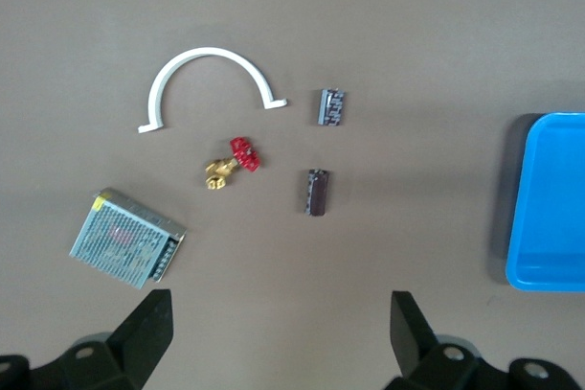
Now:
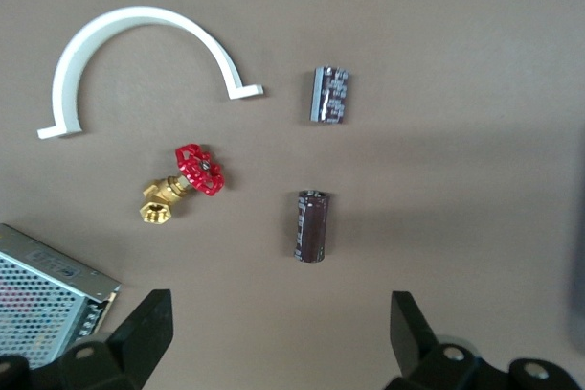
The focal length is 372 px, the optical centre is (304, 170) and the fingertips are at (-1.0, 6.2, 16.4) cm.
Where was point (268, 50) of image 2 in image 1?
[290, 74]
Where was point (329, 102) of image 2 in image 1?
[330, 112]
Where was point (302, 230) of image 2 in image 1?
[310, 195]
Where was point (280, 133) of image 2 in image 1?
[297, 131]
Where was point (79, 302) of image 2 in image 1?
[165, 239]
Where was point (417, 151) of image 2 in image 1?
[389, 144]
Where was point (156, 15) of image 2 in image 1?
[216, 52]
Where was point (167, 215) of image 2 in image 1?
[222, 183]
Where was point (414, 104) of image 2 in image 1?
[387, 113]
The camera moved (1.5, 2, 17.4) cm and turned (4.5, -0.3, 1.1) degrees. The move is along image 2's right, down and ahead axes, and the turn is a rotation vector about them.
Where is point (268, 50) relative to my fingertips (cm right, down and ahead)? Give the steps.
Same point in image 1: (290, 74)
Lens distortion: small
With the camera's turn undone = (290, 74) rotated by (-4.5, 0.3, -1.1) degrees = (291, 105)
Parallax in y = 105 − 50 = 55 px
Pixels from centre = 105 − 170 = -65 px
Depth = (focal length × move down − pixels from centre × move ahead) ÷ parallax = (372 × 2 − (-65) × 17.4) ÷ 55 = (744 − (-1131)) ÷ 55 = 1875 ÷ 55 = 34.1 cm
Right of the camera = (x − centre x) × depth ÷ focal length = (268 − 304) × 34.1 ÷ 372 = -3.3 cm
Down from the camera = (y − centre y) × depth ÷ focal length = (50 − 170) × 34.1 ÷ 372 = -11.0 cm
Offset = (right, down, depth) − fingertips = (-3.3, -11.0, 34.1) − (-1.0, 6.2, 16.4) = (-2.3, -17.2, 17.7) cm
Would closing now pinch that exact spot? no
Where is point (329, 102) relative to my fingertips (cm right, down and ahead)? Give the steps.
Same point in image 1: (330, 112)
Lens distortion: small
With the camera's turn undone = (330, 112) rotated by (-4.5, 0.3, -1.1) degrees = (331, 141)
Parallax in y = 141 − 102 = 39 px
Pixels from centre = 141 − 170 = -29 px
Depth = (focal length × move down − pixels from centre × move ahead) ÷ parallax = (372 × 2 − (-29) × 17.4) ÷ 39 = (744 − (-504.6)) ÷ 39 = 1248.6 ÷ 39 = 32.0 cm
Right of the camera = (x − centre x) × depth ÷ focal length = (329 − 304) × 32.0 ÷ 372 = 2.2 cm
Down from the camera = (y − centre y) × depth ÷ focal length = (102 − 170) × 32.0 ÷ 372 = -5.8 cm
Offset = (right, down, depth) − fingertips = (2.2, -5.8, 32.0) − (-1.0, 6.2, 16.4) = (3.2, -12.0, 15.6) cm
Would closing now pinch that exact spot? no
